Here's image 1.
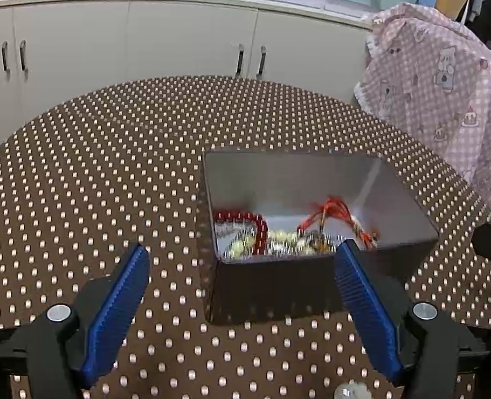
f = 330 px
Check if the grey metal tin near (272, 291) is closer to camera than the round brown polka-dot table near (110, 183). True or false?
true

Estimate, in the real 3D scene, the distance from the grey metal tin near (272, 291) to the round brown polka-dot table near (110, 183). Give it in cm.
approximately 17.1 cm

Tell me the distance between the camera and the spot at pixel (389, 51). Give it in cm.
approximately 94.7 cm

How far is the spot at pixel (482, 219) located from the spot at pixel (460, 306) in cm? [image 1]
approximately 13.8 cm

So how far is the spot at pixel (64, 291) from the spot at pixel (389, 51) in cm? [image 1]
approximately 110.7 cm

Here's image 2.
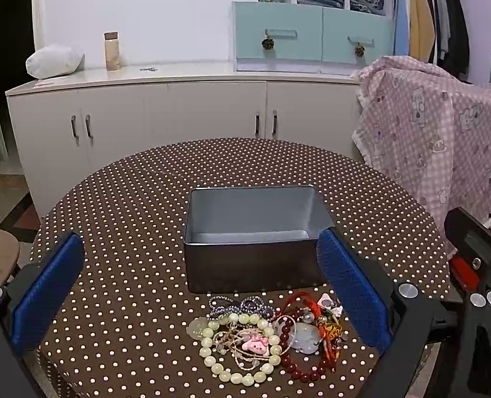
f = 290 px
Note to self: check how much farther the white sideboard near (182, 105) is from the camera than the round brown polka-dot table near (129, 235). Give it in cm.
approximately 69.3 cm

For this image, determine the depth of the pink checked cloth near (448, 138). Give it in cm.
approximately 69.3 cm

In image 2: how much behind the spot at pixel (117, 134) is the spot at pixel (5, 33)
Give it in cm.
approximately 27.4 cm

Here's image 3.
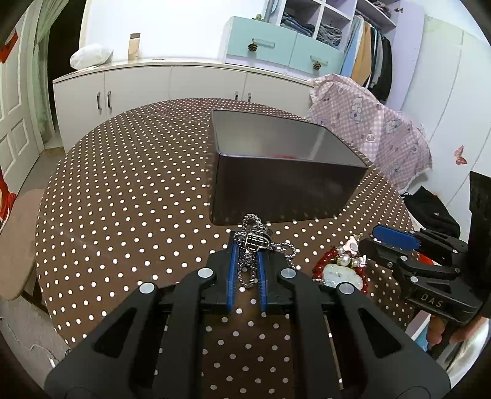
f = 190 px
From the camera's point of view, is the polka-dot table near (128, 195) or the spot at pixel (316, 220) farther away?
the spot at pixel (316, 220)

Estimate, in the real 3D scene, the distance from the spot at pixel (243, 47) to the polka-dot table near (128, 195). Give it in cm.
approximately 99.5 cm

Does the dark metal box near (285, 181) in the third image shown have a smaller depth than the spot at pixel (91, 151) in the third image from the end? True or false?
true

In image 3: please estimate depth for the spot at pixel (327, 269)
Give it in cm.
approximately 13.3 cm

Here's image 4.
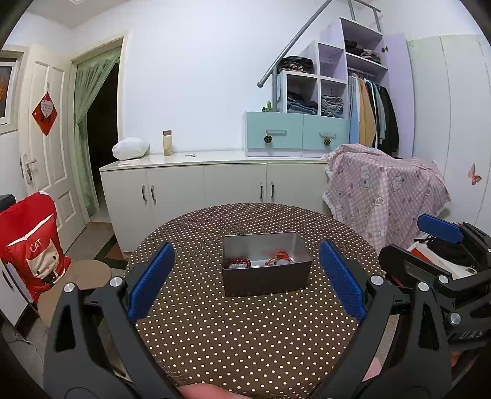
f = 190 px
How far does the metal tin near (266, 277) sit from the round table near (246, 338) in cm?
approximately 9.9 cm

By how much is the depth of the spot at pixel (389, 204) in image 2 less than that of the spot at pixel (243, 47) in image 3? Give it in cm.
38.7 cm

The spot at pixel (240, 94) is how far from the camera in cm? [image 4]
approximately 136.6 cm

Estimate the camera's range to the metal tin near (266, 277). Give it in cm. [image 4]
approximately 26.6 cm

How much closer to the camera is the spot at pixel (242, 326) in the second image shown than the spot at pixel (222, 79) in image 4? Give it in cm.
107.9 cm

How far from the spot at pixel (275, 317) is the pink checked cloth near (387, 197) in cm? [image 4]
approximately 78.5 cm

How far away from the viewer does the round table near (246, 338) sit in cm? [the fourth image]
approximately 20.0 cm

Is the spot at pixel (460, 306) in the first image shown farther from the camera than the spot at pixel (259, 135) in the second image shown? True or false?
false

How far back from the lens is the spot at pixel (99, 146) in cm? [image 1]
approximately 30.4 cm

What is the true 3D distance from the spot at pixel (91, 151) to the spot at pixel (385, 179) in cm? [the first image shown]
approximately 26.6 cm

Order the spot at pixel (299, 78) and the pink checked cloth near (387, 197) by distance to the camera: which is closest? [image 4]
the pink checked cloth near (387, 197)

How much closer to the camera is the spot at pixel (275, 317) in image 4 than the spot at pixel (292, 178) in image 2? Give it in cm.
24.2 cm

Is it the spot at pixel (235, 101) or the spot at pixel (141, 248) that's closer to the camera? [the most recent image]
the spot at pixel (141, 248)

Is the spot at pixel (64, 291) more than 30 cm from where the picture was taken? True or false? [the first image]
false

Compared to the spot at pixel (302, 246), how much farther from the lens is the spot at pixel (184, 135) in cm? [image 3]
approximately 10.5 cm

